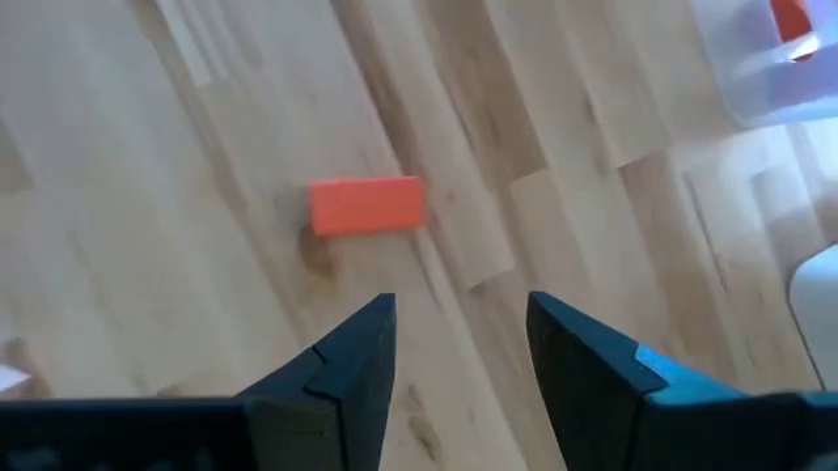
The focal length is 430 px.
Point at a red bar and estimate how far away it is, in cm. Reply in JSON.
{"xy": [368, 206], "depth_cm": 23.6}
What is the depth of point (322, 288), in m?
0.246
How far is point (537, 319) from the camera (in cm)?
9.8
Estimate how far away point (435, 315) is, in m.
0.259
